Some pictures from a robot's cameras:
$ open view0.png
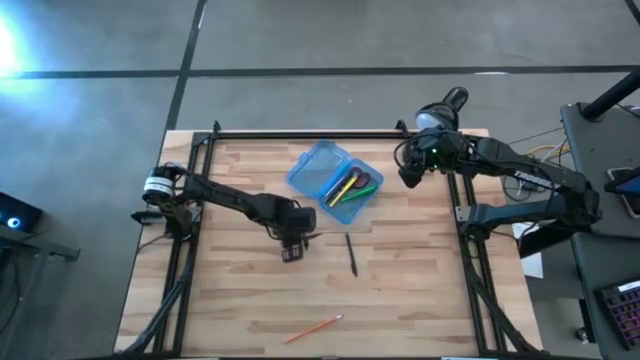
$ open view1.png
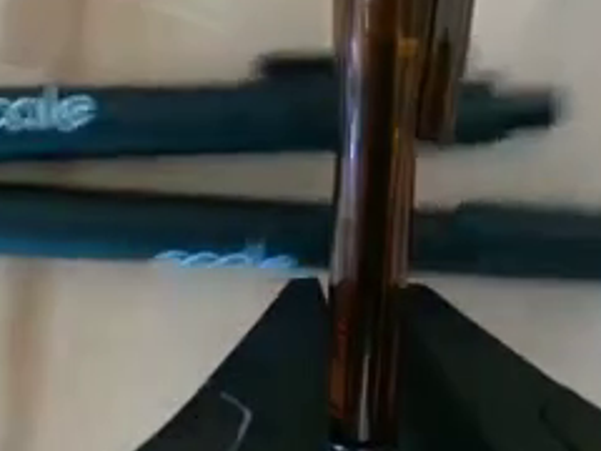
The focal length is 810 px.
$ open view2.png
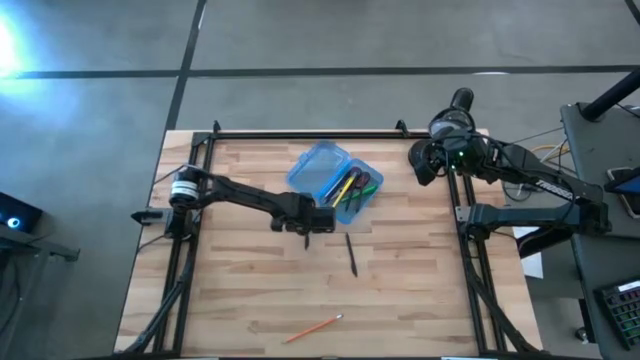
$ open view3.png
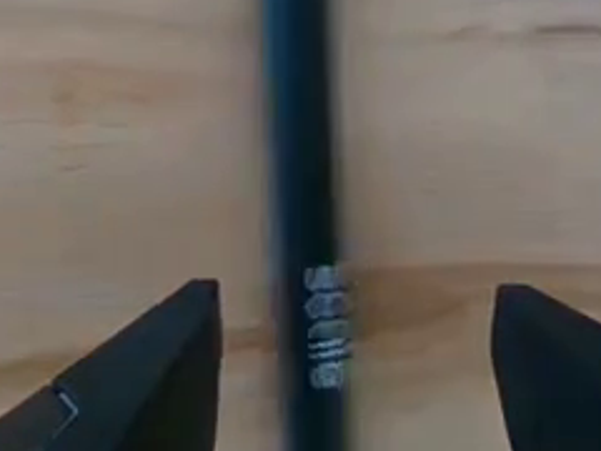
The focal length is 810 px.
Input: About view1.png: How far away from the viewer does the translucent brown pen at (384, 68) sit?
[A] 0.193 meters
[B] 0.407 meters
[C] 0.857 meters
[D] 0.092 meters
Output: D
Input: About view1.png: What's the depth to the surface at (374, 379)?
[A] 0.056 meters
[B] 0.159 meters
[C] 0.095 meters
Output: C
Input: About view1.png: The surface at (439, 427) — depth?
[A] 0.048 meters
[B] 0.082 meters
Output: B
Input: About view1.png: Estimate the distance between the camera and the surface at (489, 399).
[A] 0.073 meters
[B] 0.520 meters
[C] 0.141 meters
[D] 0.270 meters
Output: A
